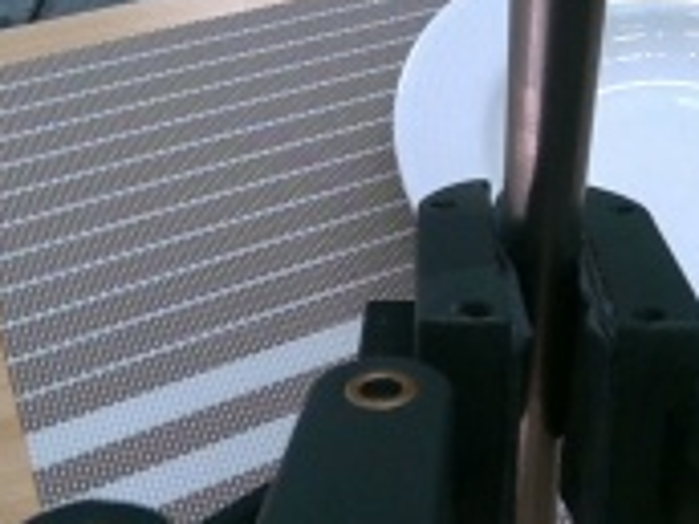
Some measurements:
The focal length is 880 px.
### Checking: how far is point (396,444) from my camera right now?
Depth: 6.7 cm.

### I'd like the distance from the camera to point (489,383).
Approximately 7.9 cm.

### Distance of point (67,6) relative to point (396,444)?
~139.1 cm

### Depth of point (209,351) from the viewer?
It's about 26.5 cm away.

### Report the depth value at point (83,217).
Close to 29.6 cm.

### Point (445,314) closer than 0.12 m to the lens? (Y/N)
Y

